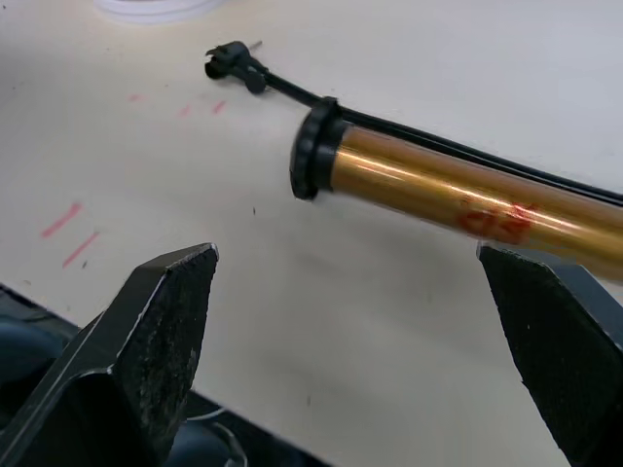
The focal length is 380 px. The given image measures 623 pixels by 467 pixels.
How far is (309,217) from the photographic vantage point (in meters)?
0.176

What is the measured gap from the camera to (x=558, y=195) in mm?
144

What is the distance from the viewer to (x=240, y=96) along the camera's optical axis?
0.226 meters

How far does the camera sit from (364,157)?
15.2cm

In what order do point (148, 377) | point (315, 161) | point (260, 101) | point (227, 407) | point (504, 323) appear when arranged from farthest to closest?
point (260, 101)
point (315, 161)
point (227, 407)
point (504, 323)
point (148, 377)

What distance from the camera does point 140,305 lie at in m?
0.065

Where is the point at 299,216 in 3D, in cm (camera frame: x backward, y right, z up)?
(-17.7, -0.6, 0.7)

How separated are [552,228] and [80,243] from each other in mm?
198

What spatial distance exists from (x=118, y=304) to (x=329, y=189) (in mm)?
108

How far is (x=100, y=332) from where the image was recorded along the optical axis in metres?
0.060

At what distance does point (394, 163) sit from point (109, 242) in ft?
0.429

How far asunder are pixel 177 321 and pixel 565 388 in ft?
0.238

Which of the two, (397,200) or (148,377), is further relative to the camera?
(397,200)

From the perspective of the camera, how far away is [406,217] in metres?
0.174

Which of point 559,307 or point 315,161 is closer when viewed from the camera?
point 559,307

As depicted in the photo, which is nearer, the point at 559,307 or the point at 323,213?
the point at 559,307

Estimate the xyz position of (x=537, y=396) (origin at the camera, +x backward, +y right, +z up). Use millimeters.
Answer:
(-77, 46, -33)

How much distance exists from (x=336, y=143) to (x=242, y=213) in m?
0.055

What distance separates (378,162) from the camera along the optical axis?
151 millimetres

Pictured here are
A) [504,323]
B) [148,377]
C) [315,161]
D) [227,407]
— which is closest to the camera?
[148,377]

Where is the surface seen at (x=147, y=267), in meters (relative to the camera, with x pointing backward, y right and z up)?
(-0.075, -0.033, -0.007)

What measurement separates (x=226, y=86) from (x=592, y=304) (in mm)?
219

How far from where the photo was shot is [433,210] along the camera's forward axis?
0.149m
